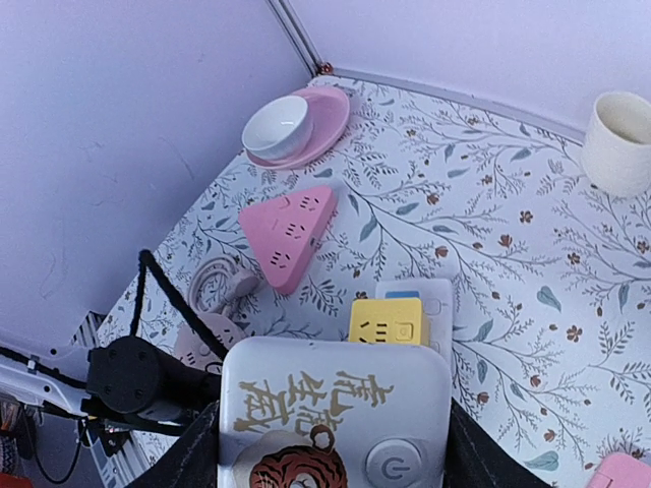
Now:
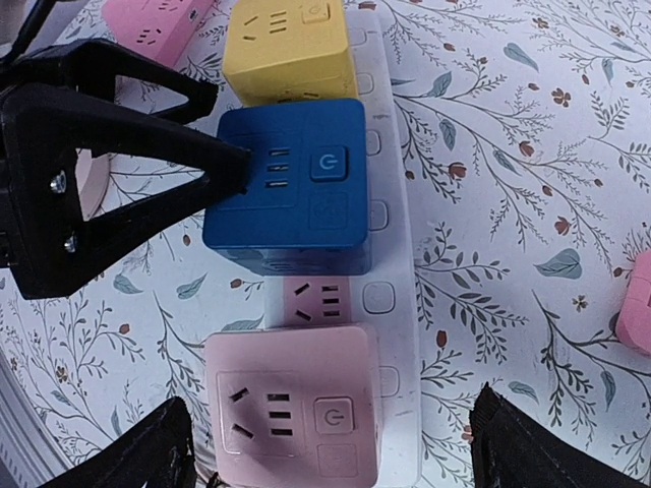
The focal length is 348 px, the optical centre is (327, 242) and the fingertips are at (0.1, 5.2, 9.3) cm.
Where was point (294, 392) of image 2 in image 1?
out of view
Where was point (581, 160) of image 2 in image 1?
[577, 385]
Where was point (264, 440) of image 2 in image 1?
out of view
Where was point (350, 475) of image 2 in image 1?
out of view
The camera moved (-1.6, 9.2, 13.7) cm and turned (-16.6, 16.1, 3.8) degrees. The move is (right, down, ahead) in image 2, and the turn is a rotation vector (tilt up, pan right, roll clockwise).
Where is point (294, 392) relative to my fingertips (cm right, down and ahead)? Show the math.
Match in image 1: out of view, so can't triangulate
Estimated depth ≈ 10.7 cm
Right of the camera ≈ -1.1 cm
Down from the camera ≈ 5.0 cm
Offset = (right, down, depth) − fingertips = (-1.1, 5.0, 10.7) − (0.1, 5.2, 9.3) = (-1.2, -0.2, 1.4) cm
Between the fingers? maybe
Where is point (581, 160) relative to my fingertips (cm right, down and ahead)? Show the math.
Match in image 1: (577, 385)
Lens distortion: too large to triangulate
Estimated depth ≈ 18.8 cm
Right of the camera ≈ 17.3 cm
Down from the camera ≈ -5.6 cm
Offset = (right, down, depth) − fingertips = (17.3, -5.6, 18.8) − (0.1, 5.2, 9.3) = (17.2, -10.8, 9.5) cm
Between the fingers? no
